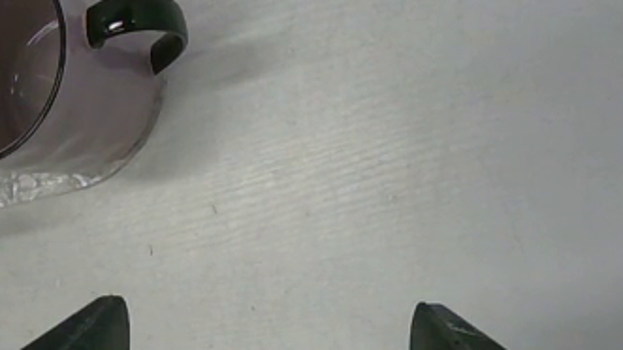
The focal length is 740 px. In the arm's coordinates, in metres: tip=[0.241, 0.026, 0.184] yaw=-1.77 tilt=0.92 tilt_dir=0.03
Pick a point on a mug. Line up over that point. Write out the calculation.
Mug: pixel (2, 74)
Going straight down, the gripper lands at: (393, 273)
Error right in the picture: about -0.186 m
Error up in the picture: about 0.095 m
Picture right, in the arm's axes = (cos(yaw), sin(yaw)) = (cos(-1.77), sin(-1.77)) = (-0.198, -0.980)
Picture up, in the arm's axes = (-sin(yaw), cos(yaw)) = (0.980, -0.198)
Move = error right * picture right + error up * picture up = -0.186 * (-0.198, -0.980) + 0.095 * (0.980, -0.198) = (0.130, 0.163) m
Goal = tip + move = (0.241, 0.026) + (0.130, 0.163) = (0.371, 0.189) m
Distance to move = sqrt(0.130^2 + 0.163^2) = 0.208 m
Lined up already (within 0.02 m)? 0.208 >= 0.02, so no
